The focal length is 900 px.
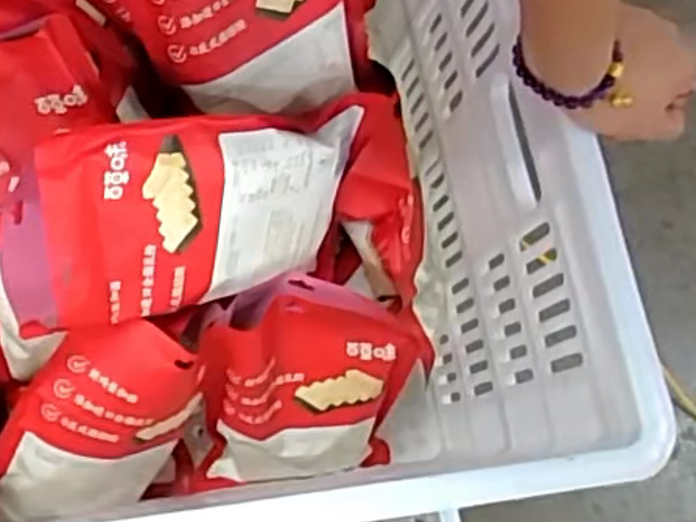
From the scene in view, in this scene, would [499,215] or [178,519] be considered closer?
[178,519]

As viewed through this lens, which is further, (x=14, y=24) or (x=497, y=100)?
(x=497, y=100)

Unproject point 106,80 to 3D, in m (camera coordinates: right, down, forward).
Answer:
(-0.174, -0.131, 0.630)

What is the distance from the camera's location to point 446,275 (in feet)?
2.751

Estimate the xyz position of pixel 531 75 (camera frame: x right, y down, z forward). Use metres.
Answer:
(0.111, -0.116, 0.585)

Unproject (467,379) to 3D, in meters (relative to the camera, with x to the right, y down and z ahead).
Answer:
(0.101, 0.103, 0.839)

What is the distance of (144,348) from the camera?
642mm

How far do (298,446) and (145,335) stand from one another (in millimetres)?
206

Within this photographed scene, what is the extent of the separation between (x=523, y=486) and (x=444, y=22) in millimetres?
385

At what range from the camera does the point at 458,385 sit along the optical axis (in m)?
0.870

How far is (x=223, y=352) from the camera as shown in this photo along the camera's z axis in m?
0.702

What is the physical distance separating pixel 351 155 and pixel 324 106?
0.044 metres

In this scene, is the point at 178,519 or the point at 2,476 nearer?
the point at 178,519

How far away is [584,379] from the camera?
0.633m

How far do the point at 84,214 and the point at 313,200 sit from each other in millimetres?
187

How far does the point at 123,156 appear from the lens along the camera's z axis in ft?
1.871

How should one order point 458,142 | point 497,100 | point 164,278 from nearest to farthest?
point 164,278 → point 497,100 → point 458,142

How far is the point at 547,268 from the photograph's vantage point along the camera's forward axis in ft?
2.180

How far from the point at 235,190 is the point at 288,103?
9.7cm

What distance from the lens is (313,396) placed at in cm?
76.7

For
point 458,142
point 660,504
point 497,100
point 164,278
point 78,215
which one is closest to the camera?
point 78,215

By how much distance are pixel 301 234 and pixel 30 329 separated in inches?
8.58

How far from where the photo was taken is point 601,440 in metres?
0.618
